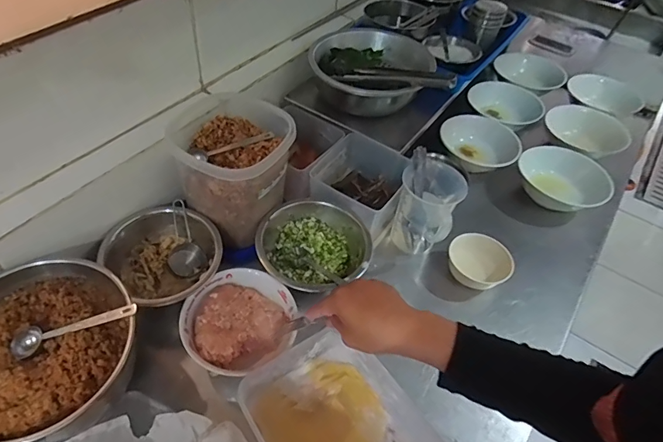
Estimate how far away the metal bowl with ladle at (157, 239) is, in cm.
60.8
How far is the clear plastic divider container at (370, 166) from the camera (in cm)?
70.8
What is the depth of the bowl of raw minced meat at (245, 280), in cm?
56.5
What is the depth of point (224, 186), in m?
0.580
